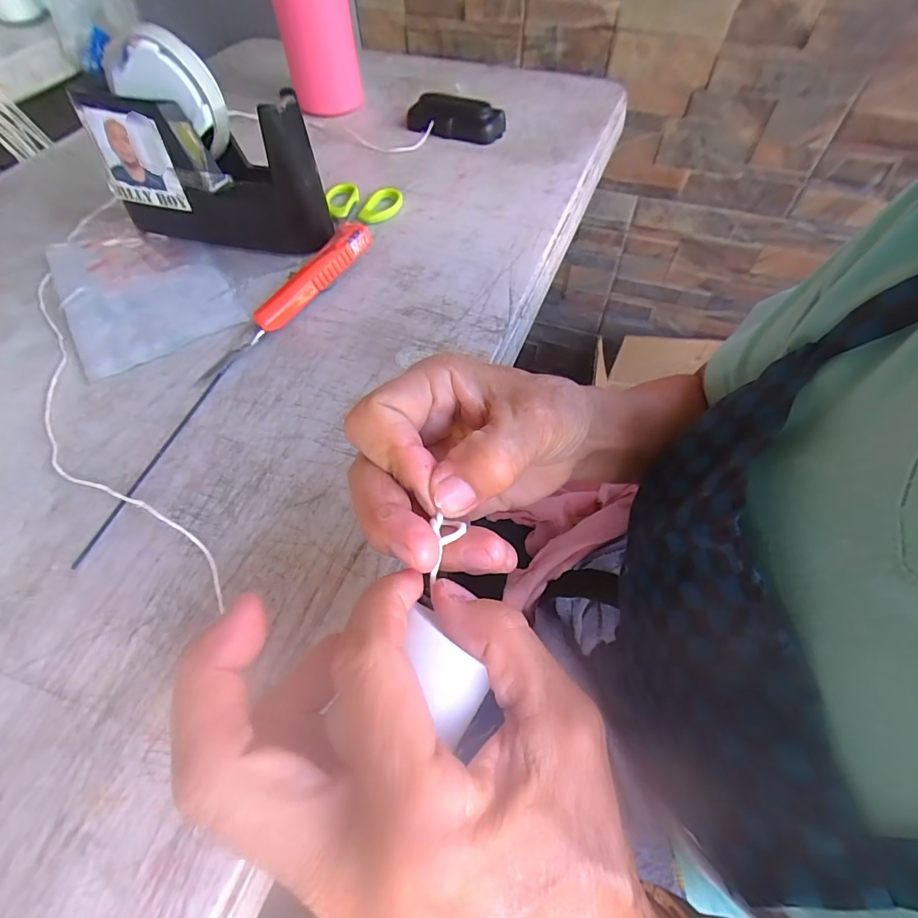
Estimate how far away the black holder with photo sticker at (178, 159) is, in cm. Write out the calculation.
Edges: (70, 89), (333, 234)
True span parallel to the image plane ≈ 24.0 cm
Span in pixels = √((333 - 70)² + (234 - 89)²) = 300 px
Focal length ≈ 460 px
Depth = focal length · true span / span in pixels = 460 · 24.0 / 300 = 36.8 cm
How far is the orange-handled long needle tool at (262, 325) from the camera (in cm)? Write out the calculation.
Edges: (370, 237), (81, 554)
True span parallel to the image plane ≈ 29.1 cm
Span in pixels = √((370 - 81)² + (554 - 237)²) = 429 px
Depth = focal length · true span / span in pixels = 460 · 29.1 / 429 = 31.2 cm
